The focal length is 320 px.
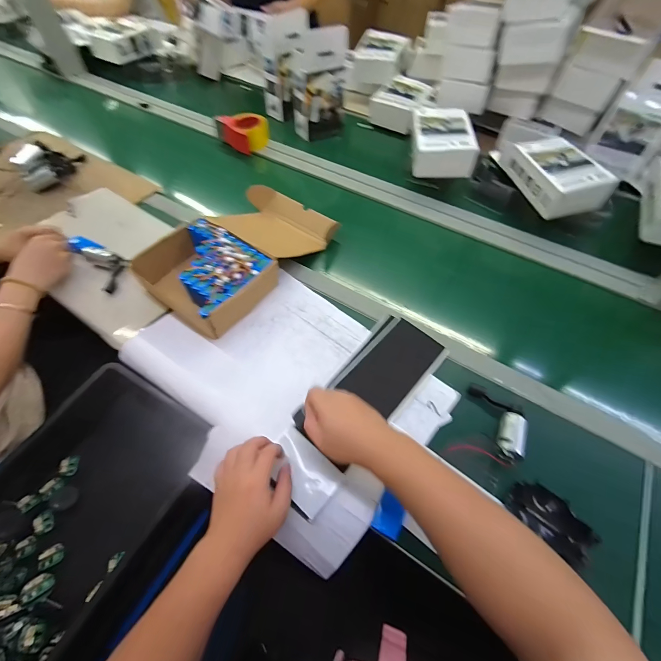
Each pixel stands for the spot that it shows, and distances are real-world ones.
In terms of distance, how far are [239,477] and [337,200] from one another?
1.224 meters

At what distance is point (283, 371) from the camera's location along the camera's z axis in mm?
550

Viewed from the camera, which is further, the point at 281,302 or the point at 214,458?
the point at 281,302

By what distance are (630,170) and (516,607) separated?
103.6 centimetres

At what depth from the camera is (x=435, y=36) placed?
3.203 feet

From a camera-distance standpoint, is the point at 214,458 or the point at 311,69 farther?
the point at 311,69

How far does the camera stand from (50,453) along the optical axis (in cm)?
54.8

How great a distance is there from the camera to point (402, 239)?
1386 mm

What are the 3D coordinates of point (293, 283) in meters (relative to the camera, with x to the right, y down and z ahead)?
(-0.075, -0.096, 0.664)

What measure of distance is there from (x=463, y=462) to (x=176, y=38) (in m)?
1.879

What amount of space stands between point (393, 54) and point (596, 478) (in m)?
1.256

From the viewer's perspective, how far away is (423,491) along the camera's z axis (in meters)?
0.353

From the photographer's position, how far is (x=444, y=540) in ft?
1.069

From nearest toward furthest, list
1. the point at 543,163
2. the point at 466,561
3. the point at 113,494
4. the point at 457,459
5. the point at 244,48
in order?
the point at 466,561
the point at 457,459
the point at 113,494
the point at 543,163
the point at 244,48

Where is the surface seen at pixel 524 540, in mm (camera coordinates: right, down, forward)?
(175, 189, 291)

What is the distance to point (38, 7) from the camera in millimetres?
1148

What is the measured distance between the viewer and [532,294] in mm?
1062

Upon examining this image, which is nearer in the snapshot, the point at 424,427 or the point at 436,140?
the point at 424,427

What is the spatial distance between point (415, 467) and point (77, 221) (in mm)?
903

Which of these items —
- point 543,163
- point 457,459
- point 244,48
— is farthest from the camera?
point 244,48

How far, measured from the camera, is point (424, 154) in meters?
0.753

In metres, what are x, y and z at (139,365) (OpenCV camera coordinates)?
(-0.323, 0.059, 0.548)

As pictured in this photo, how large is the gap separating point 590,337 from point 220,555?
1052 millimetres
